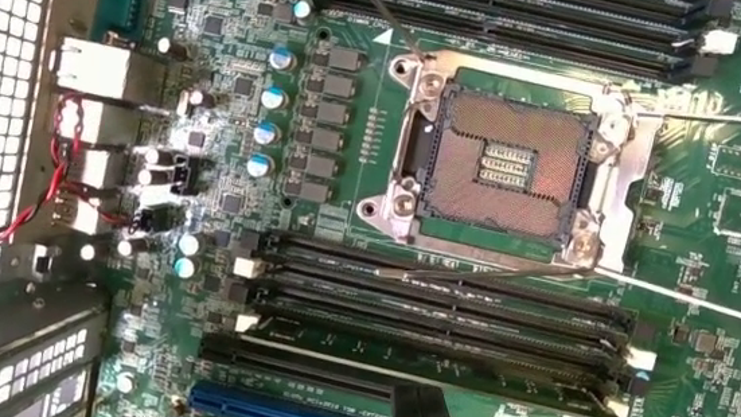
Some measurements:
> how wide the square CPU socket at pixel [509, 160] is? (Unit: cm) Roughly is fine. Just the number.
6
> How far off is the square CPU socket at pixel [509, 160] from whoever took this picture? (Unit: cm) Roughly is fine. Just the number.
20
